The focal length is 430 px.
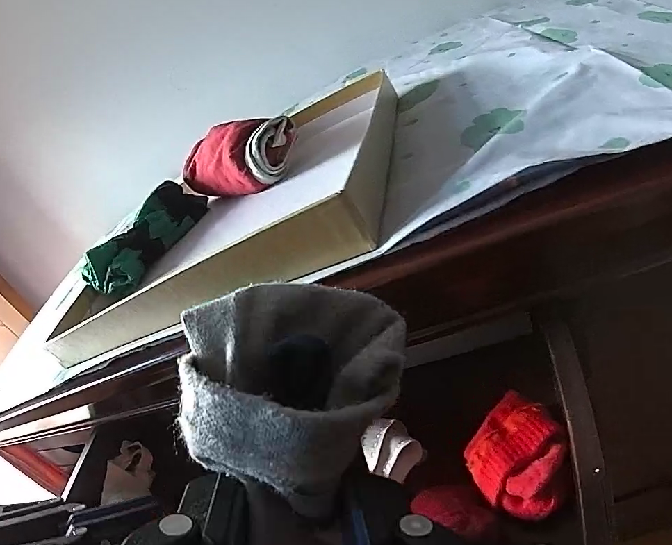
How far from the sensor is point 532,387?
0.839 feet

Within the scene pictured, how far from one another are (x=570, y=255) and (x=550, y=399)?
119 mm

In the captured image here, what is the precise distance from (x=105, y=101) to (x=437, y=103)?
710 mm

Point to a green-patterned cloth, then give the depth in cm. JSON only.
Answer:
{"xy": [597, 71], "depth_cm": 20.8}

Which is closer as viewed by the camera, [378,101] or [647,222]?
[647,222]

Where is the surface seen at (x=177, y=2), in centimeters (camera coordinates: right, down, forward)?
(-25.7, -48.9, 60.6)

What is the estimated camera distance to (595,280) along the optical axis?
0.175 m

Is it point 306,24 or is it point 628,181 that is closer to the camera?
point 628,181

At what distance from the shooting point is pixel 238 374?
0.092 m

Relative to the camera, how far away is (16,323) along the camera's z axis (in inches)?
38.48

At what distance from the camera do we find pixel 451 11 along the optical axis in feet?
1.899

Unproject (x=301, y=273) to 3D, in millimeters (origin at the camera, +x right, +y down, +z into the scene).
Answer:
(-16, 0, 201)

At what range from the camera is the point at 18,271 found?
39.46 inches

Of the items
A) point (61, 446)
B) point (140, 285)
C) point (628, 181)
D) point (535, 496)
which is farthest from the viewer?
point (61, 446)

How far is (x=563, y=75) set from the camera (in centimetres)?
22.9

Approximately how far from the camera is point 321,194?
0.915 feet

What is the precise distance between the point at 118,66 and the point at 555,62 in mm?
751

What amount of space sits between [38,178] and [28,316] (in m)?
0.421
